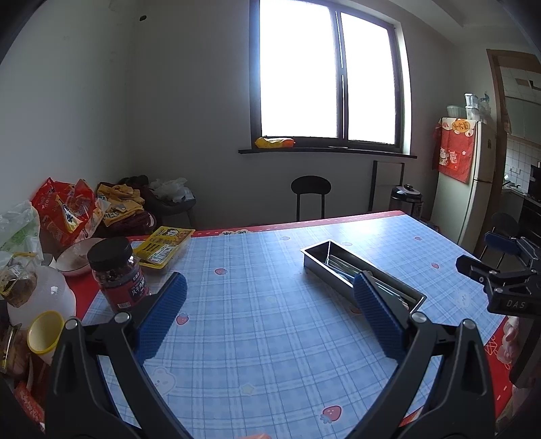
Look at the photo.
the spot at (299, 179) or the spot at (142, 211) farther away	The spot at (299, 179)
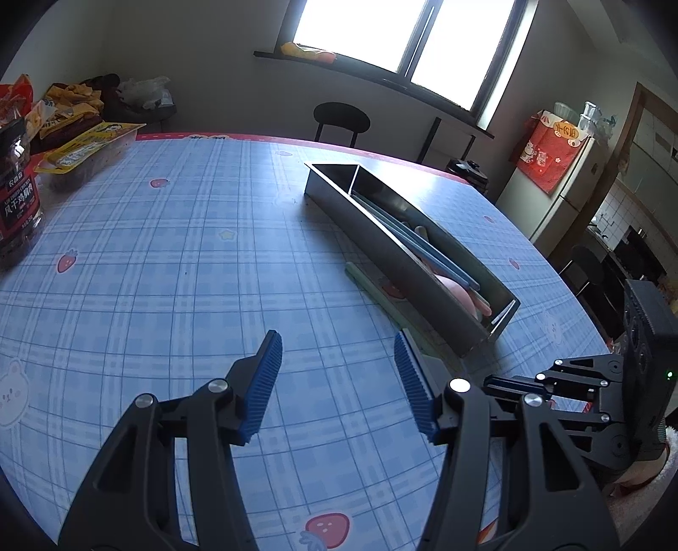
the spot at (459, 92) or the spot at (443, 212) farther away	The spot at (459, 92)
